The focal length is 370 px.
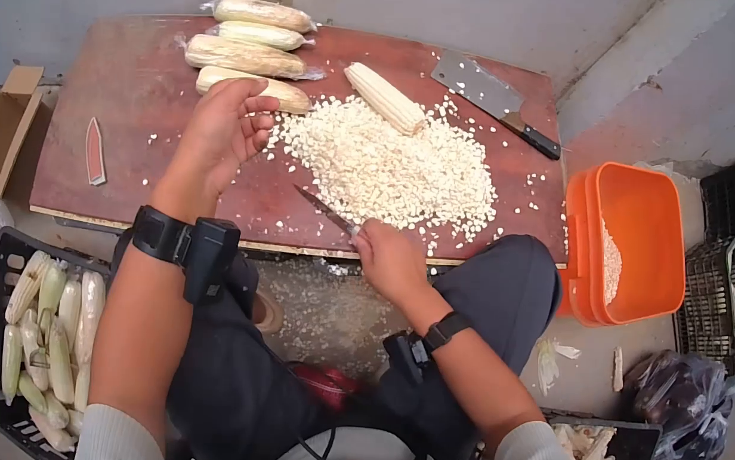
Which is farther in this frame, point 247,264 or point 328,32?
point 328,32

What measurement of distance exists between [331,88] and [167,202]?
38.7 centimetres

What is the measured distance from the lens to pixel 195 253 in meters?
0.255

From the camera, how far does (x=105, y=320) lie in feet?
0.770

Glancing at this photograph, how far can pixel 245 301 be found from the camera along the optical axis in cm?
43.1

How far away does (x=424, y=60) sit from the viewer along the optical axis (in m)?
0.608

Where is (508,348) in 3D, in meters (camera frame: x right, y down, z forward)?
(0.189, 0.163, 0.451)

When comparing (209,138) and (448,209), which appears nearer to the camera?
(209,138)

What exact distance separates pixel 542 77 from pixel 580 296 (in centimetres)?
45.8

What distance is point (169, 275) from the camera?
0.819 feet

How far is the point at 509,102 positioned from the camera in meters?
0.629

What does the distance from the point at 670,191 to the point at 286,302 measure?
0.925 metres

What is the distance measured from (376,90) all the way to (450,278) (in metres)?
0.311

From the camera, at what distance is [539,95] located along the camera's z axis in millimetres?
654

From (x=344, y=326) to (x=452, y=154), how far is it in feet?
1.416

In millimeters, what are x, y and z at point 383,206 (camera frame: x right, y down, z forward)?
(24, -36, 546)

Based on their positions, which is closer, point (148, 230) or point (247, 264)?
point (148, 230)

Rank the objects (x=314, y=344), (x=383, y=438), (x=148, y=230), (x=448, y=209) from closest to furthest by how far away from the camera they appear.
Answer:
(x=148, y=230) < (x=383, y=438) < (x=448, y=209) < (x=314, y=344)

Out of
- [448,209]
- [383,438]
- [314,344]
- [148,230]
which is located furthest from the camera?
[314,344]

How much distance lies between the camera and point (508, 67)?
2.126 feet

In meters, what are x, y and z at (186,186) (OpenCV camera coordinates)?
(-0.141, -0.031, 0.260)

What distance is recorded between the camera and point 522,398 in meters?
0.358

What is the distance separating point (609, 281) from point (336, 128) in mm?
763
